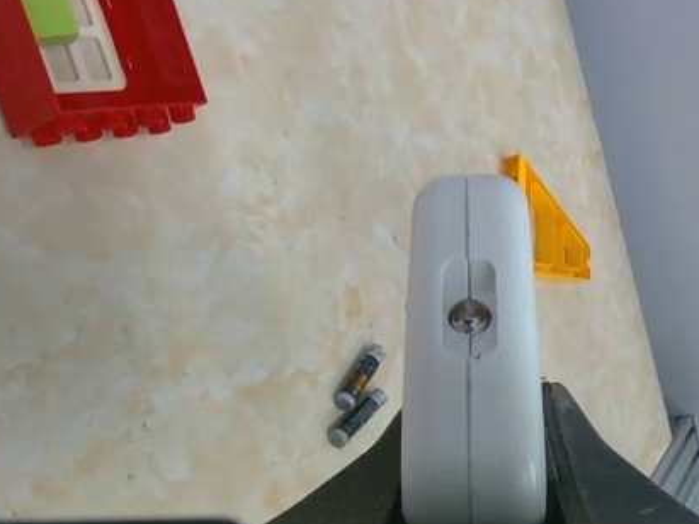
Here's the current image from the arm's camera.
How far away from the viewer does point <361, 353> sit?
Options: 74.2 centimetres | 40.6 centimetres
40.6 centimetres
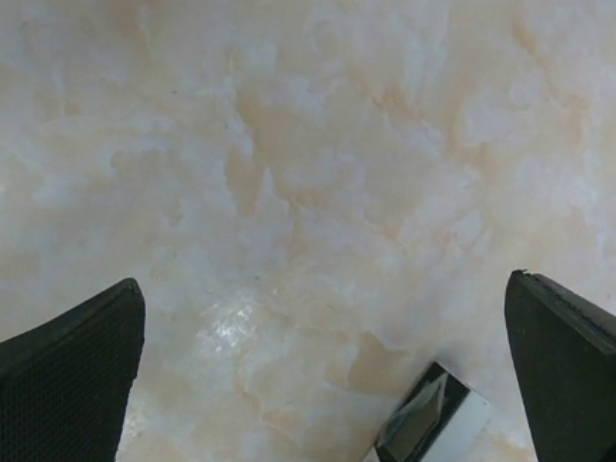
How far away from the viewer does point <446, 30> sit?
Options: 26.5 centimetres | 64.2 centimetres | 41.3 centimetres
26.5 centimetres
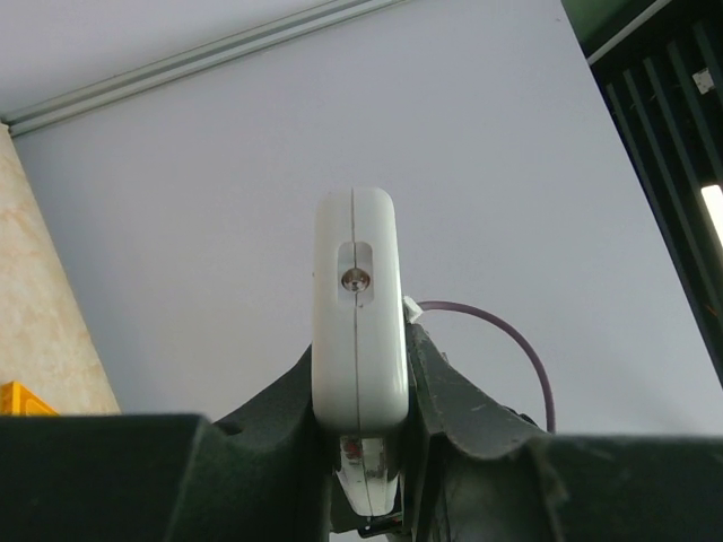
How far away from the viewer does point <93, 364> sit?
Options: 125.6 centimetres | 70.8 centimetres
70.8 centimetres
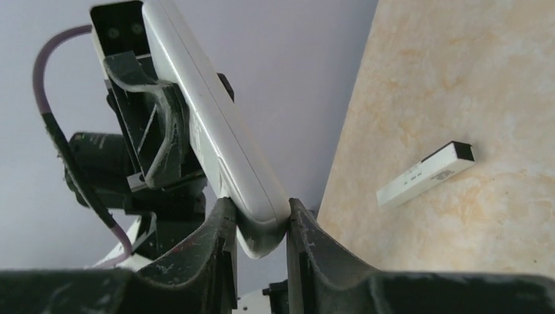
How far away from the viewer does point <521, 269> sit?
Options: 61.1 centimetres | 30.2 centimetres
30.2 centimetres
